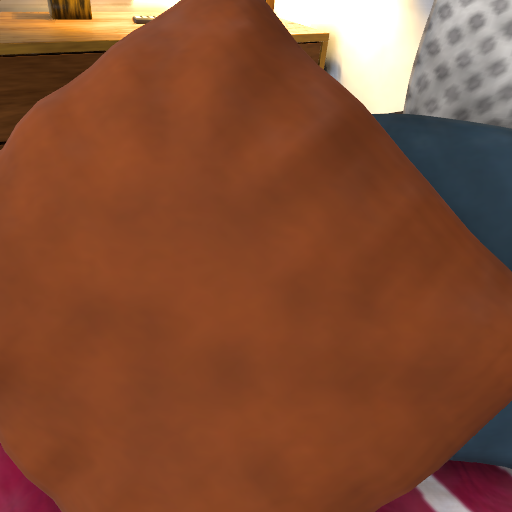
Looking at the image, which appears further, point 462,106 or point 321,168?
point 462,106

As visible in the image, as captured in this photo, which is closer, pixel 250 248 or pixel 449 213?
pixel 250 248

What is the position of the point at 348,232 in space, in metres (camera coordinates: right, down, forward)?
(0.062, -0.016, 0.302)

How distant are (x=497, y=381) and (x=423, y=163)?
0.728 feet

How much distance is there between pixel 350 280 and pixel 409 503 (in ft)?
0.945

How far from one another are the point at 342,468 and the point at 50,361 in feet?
0.719

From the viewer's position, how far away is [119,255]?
0.313 meters

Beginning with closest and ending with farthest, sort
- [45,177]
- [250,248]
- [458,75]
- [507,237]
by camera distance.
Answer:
[250,248] < [45,177] < [507,237] < [458,75]

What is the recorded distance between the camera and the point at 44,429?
13.35 inches

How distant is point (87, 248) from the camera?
12.52 inches

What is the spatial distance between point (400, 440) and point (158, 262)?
0.208 metres

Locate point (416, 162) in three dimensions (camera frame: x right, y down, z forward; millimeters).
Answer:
(160, -93, 452)

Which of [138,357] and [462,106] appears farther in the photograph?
[462,106]

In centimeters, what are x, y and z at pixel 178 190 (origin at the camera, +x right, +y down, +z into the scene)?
(-5.2, -4.4, 30.7)

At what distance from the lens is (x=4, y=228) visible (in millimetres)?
328

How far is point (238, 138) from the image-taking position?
0.308 m

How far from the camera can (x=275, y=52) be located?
1.142ft

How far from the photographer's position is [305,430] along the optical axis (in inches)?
11.89

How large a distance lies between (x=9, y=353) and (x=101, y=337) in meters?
0.073

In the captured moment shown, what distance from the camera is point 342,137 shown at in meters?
0.321

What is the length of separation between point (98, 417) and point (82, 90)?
24.8 centimetres

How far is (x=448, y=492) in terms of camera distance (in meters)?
0.464

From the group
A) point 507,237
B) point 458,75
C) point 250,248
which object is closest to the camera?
point 250,248
